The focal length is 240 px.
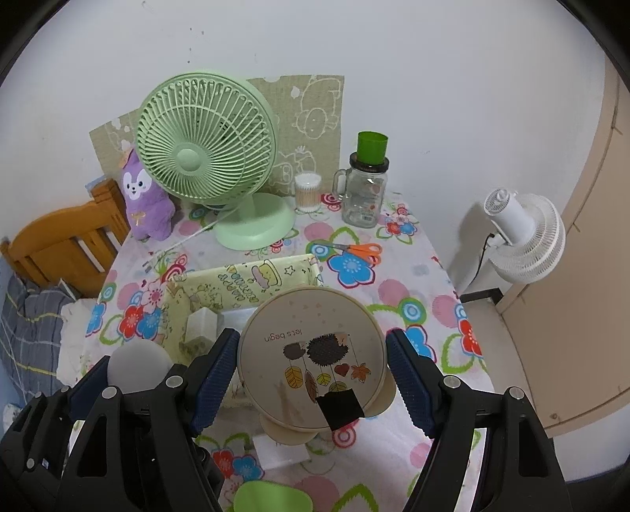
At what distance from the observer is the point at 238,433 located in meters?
0.241

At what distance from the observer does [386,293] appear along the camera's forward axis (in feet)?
1.236

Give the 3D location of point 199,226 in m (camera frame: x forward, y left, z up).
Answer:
(0.492, 0.254, 0.097)

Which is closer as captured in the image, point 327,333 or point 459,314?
point 327,333

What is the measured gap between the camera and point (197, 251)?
1.450ft

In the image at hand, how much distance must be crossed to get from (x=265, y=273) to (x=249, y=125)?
7.28 inches

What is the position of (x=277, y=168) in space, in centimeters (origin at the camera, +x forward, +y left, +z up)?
(50.9, 8.2, 22.8)

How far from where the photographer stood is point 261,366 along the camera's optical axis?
10.6 centimetres

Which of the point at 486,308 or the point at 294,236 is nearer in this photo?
the point at 294,236

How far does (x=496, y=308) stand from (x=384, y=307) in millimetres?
1266

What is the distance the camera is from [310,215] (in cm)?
50.5

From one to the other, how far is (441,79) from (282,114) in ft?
1.188

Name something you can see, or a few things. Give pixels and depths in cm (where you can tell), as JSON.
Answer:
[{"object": "white floor fan", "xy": [524, 232]}, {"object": "round beige mirror", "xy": [311, 355]}, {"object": "box", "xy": [252, 276], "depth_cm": 30.1}]

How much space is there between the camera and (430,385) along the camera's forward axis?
2.81 inches

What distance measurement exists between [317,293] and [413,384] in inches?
2.55

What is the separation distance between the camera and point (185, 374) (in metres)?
0.076

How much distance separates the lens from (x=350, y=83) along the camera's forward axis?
37.2 cm
